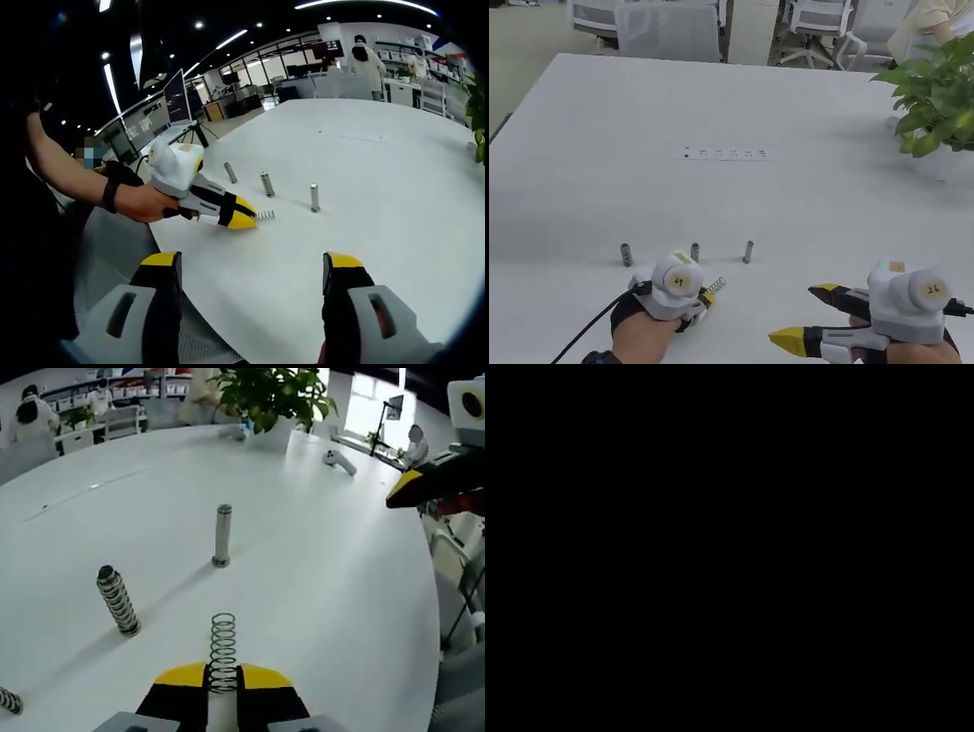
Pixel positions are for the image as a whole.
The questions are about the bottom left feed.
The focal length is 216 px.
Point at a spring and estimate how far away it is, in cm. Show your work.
Pixel: (223, 643)
Edges: (209, 653), (235, 653)
Apparent size = 235 - 209 = 26 px
Real size ~ 1.7 cm
Depth = focal length * real size / apparent size = 216 * 1.7 / 26 = 14.1 cm
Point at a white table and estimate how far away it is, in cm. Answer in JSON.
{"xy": [334, 566], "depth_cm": 21.6}
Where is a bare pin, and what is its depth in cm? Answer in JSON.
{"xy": [221, 535], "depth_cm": 18.1}
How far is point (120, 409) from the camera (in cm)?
193.9
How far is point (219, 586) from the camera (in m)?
0.185
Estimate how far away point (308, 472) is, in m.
0.484
